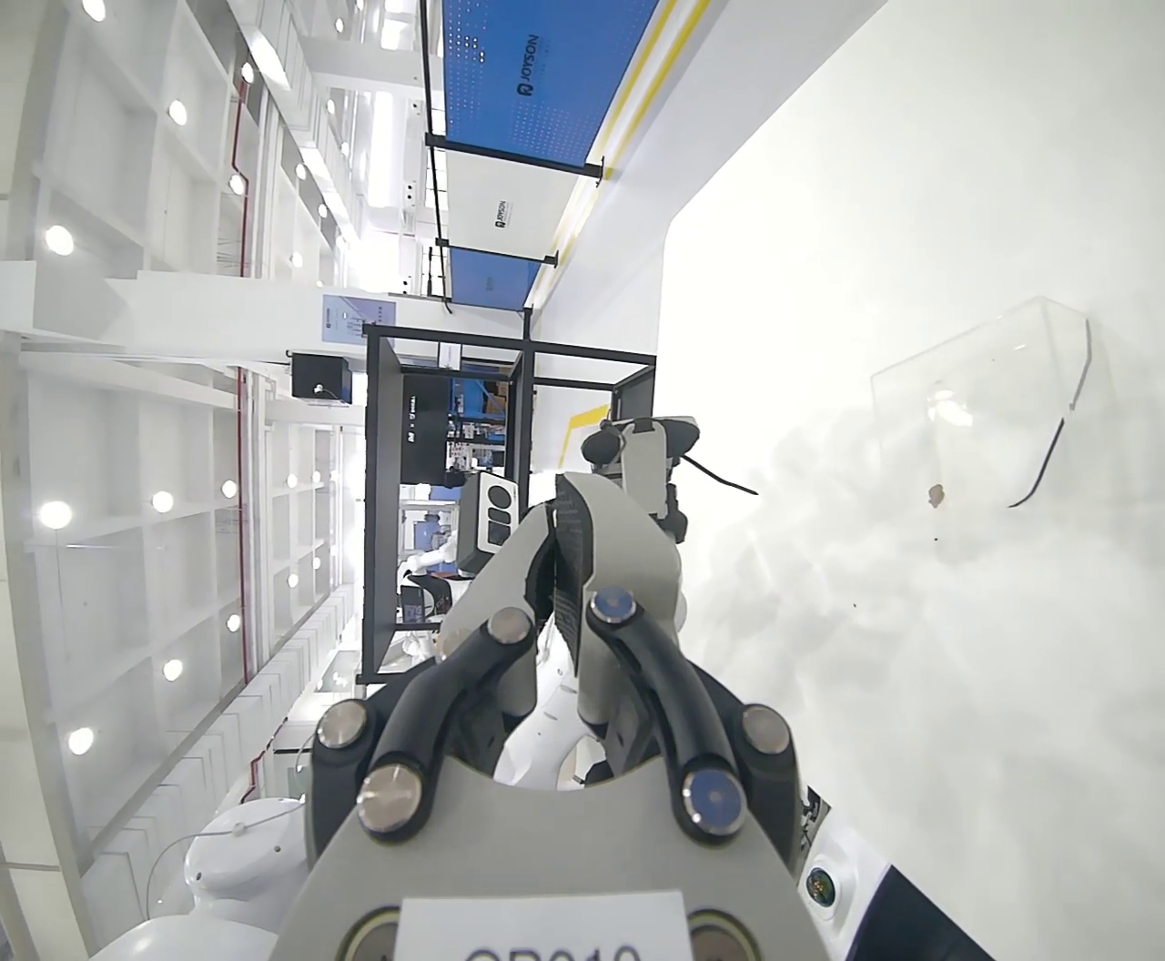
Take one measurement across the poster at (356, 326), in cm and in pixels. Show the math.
True size ≈ 43.3 cm
Edge pixels: (355, 344), (360, 298)
Size in pixels = √((360 - 355)² + (344 - 298)²) = 46 px
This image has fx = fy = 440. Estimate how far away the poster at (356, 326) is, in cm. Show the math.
Depth = focal length × true size / size in pixels = 440 × 43.3 / 46 = 414.2 cm
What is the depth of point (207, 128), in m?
3.189
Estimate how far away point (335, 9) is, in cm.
400.0
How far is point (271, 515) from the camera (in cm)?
435.1
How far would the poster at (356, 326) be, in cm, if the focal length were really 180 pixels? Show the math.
Depth = focal length × true size / size in pixels = 180 × 43.3 / 46 = 169.4 cm
